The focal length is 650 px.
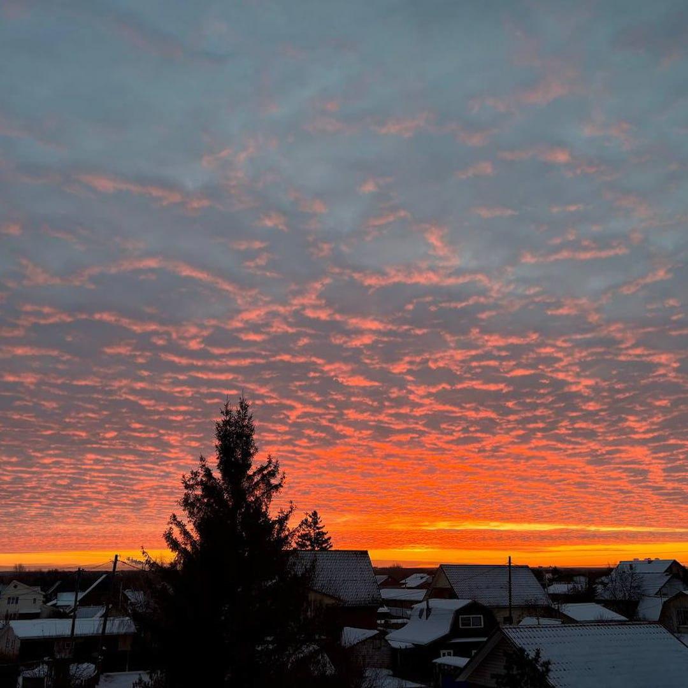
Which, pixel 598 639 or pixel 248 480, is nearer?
pixel 248 480

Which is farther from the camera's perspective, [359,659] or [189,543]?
[359,659]

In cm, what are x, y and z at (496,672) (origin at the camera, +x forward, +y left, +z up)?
(2686, -632, -1360)

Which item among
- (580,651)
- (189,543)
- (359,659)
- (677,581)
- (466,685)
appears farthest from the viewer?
(677,581)

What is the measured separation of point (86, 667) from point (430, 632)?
1035 inches

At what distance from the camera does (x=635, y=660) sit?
2558cm

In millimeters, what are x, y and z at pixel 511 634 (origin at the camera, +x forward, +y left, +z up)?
(25406, -6576, -11368)

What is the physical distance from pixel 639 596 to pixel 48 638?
208ft

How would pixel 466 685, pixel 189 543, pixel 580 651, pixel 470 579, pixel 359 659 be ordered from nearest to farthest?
pixel 189 543 → pixel 580 651 → pixel 466 685 → pixel 359 659 → pixel 470 579

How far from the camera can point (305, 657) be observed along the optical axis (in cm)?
2125

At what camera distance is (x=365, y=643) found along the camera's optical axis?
49.2 m

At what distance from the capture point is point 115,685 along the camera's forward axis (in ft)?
122

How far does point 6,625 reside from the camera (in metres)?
58.9

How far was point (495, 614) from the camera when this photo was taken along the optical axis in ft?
204

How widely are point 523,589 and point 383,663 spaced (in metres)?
20.4

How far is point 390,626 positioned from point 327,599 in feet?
85.0

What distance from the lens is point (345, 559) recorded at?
183ft

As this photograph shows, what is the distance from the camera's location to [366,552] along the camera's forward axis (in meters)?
56.7

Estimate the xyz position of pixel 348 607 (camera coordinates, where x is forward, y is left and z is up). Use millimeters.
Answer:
(51906, -382, -21084)

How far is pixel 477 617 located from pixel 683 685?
31.4 m

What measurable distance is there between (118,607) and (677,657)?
6219 cm

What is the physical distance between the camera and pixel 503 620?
62125 millimetres
